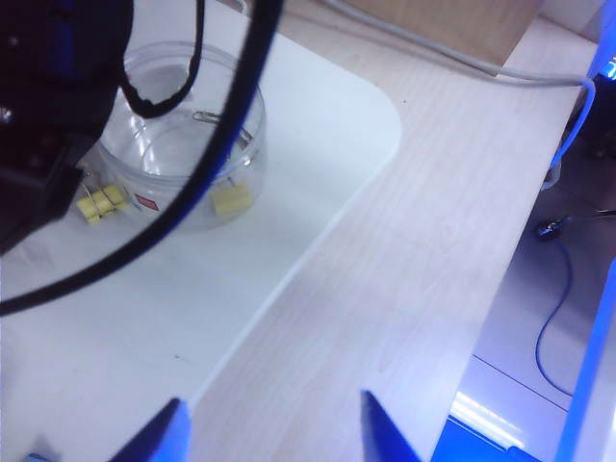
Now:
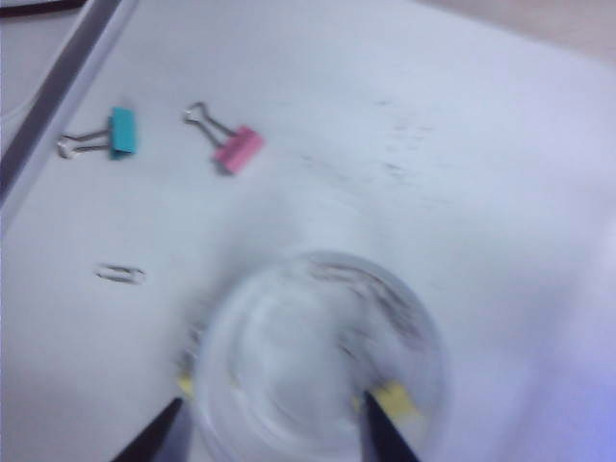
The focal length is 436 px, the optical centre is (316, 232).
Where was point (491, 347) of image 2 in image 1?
[265, 241]
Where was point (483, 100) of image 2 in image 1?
[296, 90]
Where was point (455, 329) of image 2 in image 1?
[243, 226]
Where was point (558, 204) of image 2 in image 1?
[331, 159]
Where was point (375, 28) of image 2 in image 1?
[234, 34]
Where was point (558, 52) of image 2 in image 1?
[350, 73]
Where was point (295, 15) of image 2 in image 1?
[180, 14]
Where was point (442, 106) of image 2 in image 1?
[267, 87]
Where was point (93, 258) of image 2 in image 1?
out of view
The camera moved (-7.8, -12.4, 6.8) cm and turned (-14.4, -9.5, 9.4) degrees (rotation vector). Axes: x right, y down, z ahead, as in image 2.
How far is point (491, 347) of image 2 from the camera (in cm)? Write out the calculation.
Same point in image 1: (265, 241)
Lens distortion: small
Corrected for the turn = (265, 241) rotated by (14.4, 9.5, -9.4) degrees = (330, 133)
Parallax in y = 133 - 347 = -214 px
Pixels from centre = 133 - 232 = -99 px
Depth = (focal length * move down - pixels from centre * move ahead) / parallax = (436 * (-12.4) - (-99) * 6.8) / (-214) = (-5406.4 - (-673.2)) / (-214) = -4733.2 / (-214) = 22.1 cm
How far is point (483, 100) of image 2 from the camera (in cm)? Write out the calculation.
Same point in image 1: (296, 90)
Lens distortion: small
Corrected for the turn = (296, 90) rotated by (14.4, 9.5, -9.4) degrees = (335, -45)
Parallax in x = 335 - 483 = -148 px
Pixels from centre = 335 - 316 = 19 px
Depth = (focal length * move right - pixels from centre * move ahead) / parallax = (436 * (-7.8) - 19 * 6.8) / (-148) = (-3400.8 - 129.2) / (-148) = -3530 / (-148) = 23.9 cm
